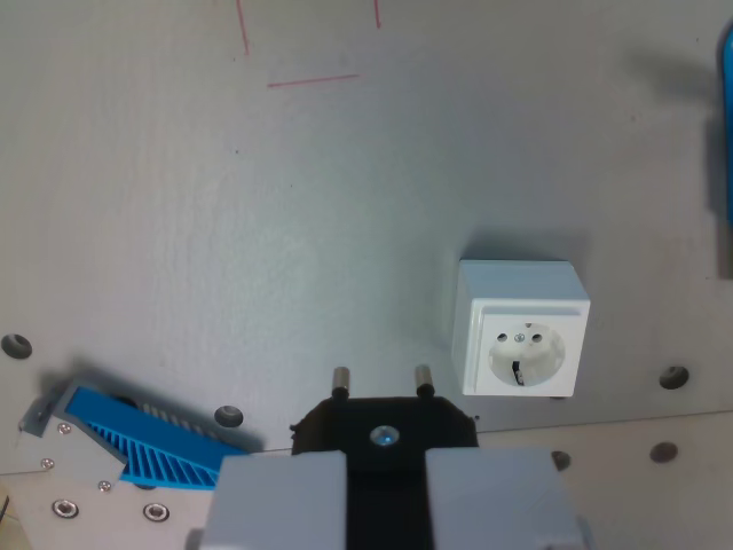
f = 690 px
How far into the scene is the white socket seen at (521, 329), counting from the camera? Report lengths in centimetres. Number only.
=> 37.7
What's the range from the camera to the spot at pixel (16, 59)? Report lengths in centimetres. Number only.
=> 34.4
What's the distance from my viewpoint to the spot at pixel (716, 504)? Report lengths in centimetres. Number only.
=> 49.0
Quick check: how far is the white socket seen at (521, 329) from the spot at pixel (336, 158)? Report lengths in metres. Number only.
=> 0.136
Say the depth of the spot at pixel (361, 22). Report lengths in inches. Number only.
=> 13.3
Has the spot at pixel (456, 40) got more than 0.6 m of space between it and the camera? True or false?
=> false
